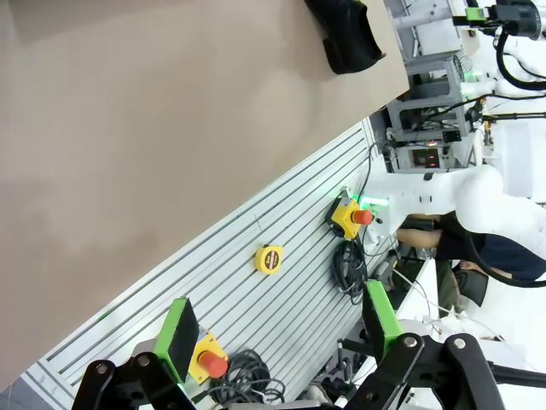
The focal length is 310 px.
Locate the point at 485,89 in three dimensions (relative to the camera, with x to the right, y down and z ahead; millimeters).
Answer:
(1656, -942, 1892)

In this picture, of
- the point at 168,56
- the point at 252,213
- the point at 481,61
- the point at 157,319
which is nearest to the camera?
the point at 168,56

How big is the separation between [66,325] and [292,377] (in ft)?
2.071

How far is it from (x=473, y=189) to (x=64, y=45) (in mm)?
846

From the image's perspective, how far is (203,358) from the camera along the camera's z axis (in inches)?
18.49

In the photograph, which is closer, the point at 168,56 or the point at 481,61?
the point at 168,56

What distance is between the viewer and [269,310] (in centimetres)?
66.9

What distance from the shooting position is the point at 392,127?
2.603m

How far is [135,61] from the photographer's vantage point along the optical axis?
0.304 metres

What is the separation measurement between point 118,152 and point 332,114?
39.7 cm

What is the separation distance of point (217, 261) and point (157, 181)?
26.6cm

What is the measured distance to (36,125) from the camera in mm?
237

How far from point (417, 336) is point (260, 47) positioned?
45.1 centimetres

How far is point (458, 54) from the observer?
2130 mm

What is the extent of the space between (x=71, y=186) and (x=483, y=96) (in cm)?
259.2

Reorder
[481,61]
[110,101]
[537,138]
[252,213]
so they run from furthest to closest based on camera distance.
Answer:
1. [481,61]
2. [537,138]
3. [252,213]
4. [110,101]

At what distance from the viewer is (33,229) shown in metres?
0.243

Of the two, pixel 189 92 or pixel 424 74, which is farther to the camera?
pixel 424 74

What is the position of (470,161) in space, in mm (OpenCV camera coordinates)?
(1806, -450, 2429)

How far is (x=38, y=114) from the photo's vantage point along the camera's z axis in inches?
9.33

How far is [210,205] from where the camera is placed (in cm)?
39.2

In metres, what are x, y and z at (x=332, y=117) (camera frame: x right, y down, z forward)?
(0.110, -0.174, 0.560)

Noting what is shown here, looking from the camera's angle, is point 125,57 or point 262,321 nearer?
point 125,57
